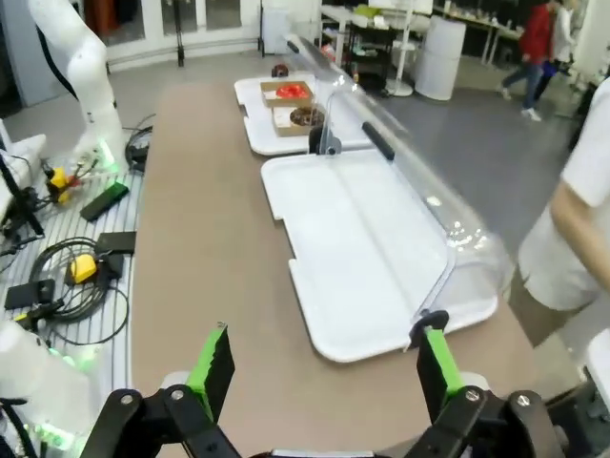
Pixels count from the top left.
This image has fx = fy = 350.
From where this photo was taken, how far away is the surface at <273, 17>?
3.2 m
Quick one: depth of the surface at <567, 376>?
1.0 m
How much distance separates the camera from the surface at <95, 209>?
0.8 m
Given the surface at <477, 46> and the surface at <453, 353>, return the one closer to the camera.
The surface at <453, 353>
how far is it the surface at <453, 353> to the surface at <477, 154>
2.3 m
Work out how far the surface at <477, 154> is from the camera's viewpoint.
2.3 m
